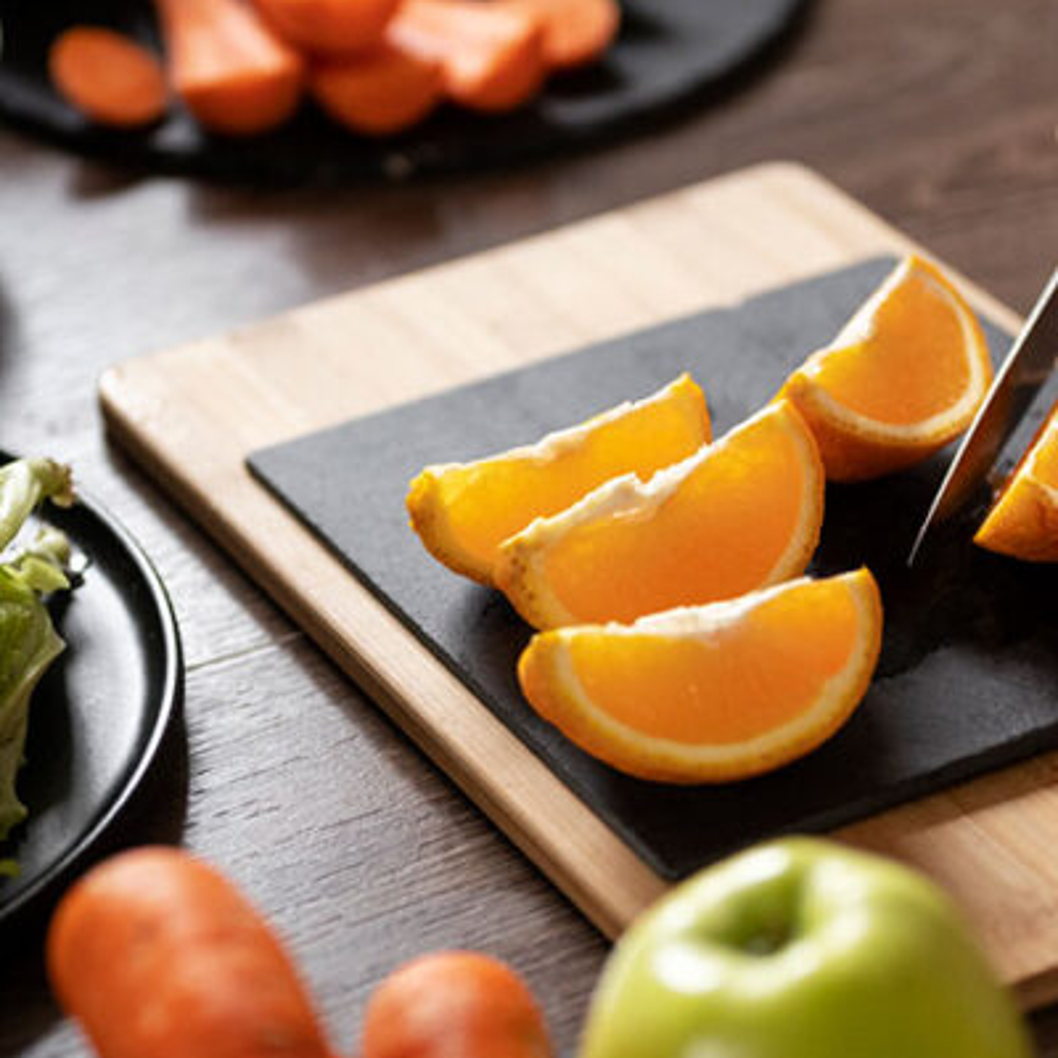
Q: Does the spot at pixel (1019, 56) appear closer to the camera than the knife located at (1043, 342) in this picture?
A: no
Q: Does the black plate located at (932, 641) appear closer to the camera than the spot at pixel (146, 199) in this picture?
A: yes
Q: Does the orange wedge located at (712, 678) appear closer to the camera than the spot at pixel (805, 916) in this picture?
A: no
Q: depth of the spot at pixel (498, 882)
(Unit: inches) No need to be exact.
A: approximately 31 inches
